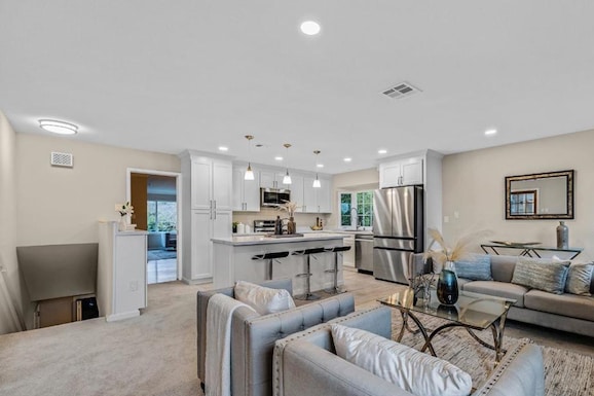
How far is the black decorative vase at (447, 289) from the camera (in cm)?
250.4
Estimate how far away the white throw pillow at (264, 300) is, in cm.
182.1
